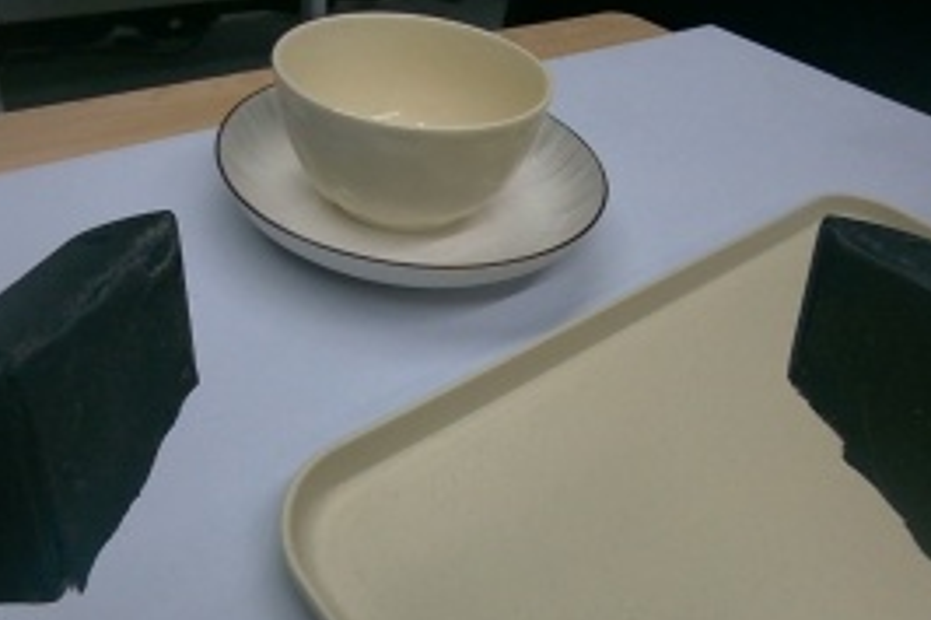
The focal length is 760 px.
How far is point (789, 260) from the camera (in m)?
0.38
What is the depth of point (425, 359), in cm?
29.1
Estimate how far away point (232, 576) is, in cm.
21.1
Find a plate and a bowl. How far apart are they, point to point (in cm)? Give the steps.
Plate: pixel (540, 215), depth ~ 36.5 cm
Bowl: pixel (411, 96), depth ~ 38.5 cm
Offset in the image plane ~ 8.9 cm
Depth offset = 38.5 - 36.5 = 2.0 cm
Distance = sqrt(offset in the image plane**2 + depth offset**2) = sqrt(8.9**2 + 2.0**2) = 9.1 cm
